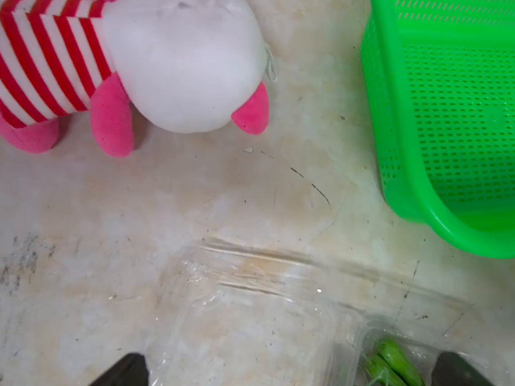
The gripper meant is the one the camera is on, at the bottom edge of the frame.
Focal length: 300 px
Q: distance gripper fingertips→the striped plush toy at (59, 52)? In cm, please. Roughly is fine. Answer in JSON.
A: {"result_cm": 21}
